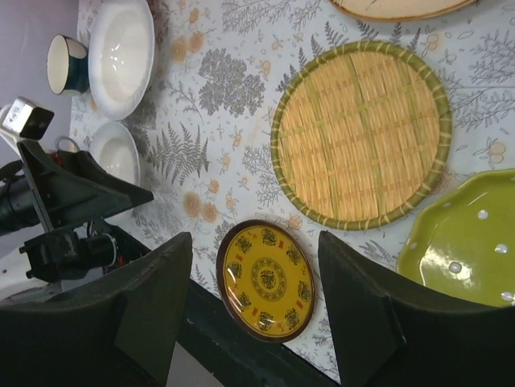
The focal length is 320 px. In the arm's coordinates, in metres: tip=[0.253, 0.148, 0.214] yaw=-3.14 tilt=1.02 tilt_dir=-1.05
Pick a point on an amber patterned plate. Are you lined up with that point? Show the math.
Amber patterned plate: at (263, 270)
Where the gripper would land if lowered straight down: (379, 212)
Gap right in the image: about -0.147 m
Gap up in the image: about -0.083 m
Image right, in the arm's axes = (cos(yaw), sin(yaw)) = (cos(-3.14), sin(-3.14)) = (-1.000, -0.002)
Image up, in the arm's axes = (-sin(yaw), cos(yaw)) = (0.002, -1.000)
Move = gap right * image right + gap up * image up = -0.147 * (-1.000, -0.002) + (-0.083) * (0.002, -1.000) = (0.147, 0.083) m
New position = tip + move = (0.253, 0.148) + (0.147, 0.083) = (0.400, 0.231) m
Length of the move = sqrt(0.147^2 + 0.083^2) = 0.169 m
Lined up (within 0.02 m)? 0.169 >= 0.02, so no
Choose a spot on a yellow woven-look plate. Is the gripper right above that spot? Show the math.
Yellow woven-look plate: at (360, 143)
Where the gripper would land if lowered straight down: (379, 212)
Gap right in the image: about -0.023 m
Gap up in the image: about 0.066 m
Image right, in the arm's axes = (cos(yaw), sin(yaw)) = (cos(-3.14), sin(-3.14)) = (-1.000, -0.002)
Image up, in the arm's axes = (-sin(yaw), cos(yaw)) = (0.002, -1.000)
Move = gap right * image right + gap up * image up = -0.023 * (-1.000, -0.002) + 0.066 * (0.002, -1.000) = (0.023, -0.066) m
New position = tip + move = (0.253, 0.148) + (0.023, -0.066) = (0.276, 0.082) m
Length of the move = sqrt(0.023^2 + (-0.066)^2) = 0.070 m
Lined up (within 0.02 m)? 0.070 >= 0.02, so no
